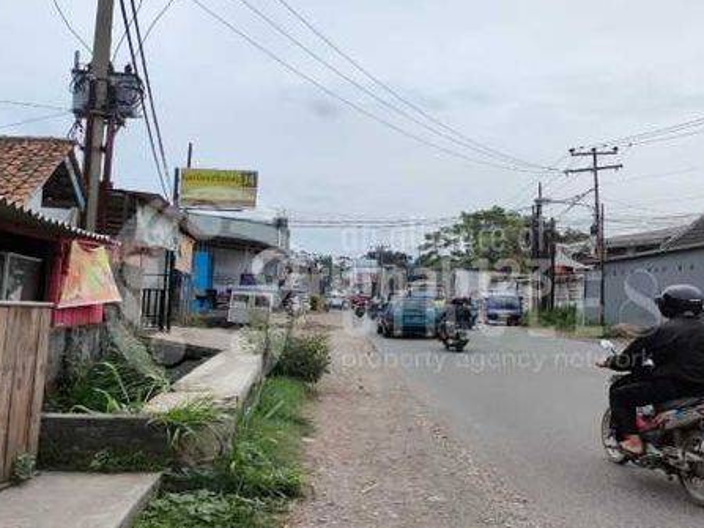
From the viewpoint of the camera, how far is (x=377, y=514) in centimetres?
618

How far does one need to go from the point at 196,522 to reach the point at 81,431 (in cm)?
132

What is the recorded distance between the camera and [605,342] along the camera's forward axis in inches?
309

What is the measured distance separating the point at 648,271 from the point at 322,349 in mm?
26855

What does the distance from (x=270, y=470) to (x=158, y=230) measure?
20.5m

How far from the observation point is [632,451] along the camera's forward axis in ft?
23.2

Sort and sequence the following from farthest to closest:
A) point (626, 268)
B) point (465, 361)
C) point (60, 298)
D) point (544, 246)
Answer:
point (544, 246)
point (626, 268)
point (465, 361)
point (60, 298)

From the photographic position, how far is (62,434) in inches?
244

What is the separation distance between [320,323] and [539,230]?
20490 millimetres

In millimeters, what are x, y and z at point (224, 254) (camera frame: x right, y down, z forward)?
(-6657, -486, 44210)

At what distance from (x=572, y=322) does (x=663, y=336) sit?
34435 millimetres

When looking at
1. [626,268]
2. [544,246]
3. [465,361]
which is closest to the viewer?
[465,361]

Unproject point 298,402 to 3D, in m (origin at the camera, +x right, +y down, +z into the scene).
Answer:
(-0.73, 1.89, 11.42)

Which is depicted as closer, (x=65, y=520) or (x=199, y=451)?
(x=65, y=520)

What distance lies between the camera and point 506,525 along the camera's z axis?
578 cm

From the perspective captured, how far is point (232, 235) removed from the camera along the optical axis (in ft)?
151

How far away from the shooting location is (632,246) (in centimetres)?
6335

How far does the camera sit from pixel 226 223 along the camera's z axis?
164ft

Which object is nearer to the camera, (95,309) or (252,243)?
(95,309)

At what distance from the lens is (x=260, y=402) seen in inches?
393

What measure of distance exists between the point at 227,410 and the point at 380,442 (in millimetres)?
2938

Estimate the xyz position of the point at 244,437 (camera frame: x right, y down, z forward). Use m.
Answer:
(-0.94, 1.54, 7.44)

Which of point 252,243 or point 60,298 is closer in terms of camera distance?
point 60,298
